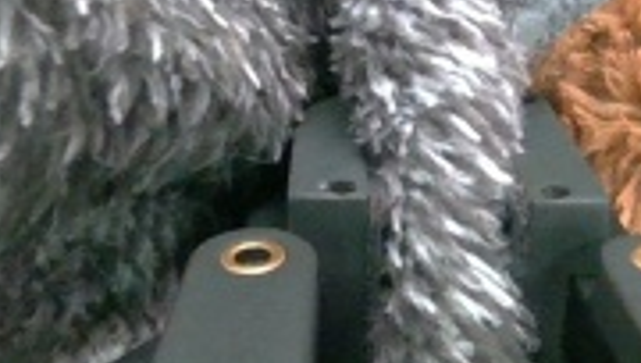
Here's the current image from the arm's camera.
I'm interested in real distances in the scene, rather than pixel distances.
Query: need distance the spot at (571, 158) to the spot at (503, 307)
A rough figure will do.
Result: 2 centimetres
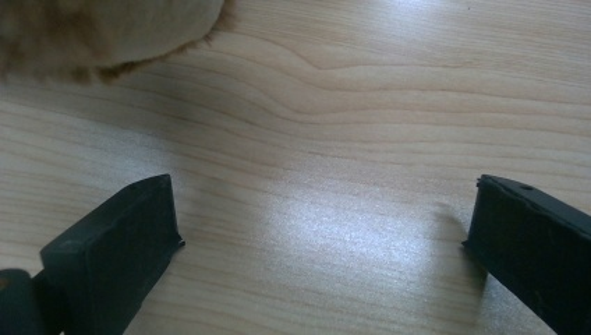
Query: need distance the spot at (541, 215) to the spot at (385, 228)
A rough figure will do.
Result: 4 centimetres
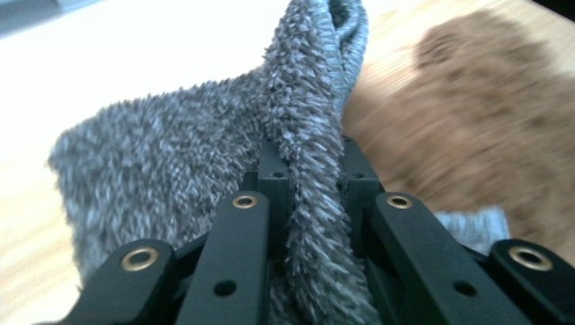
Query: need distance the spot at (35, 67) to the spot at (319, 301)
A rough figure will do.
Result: 36 centimetres
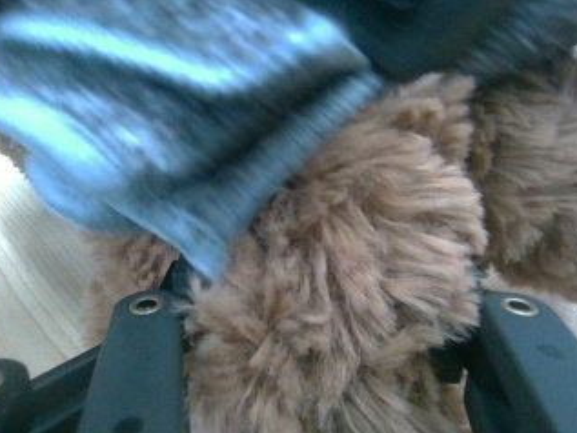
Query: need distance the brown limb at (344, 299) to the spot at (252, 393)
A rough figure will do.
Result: 2 centimetres
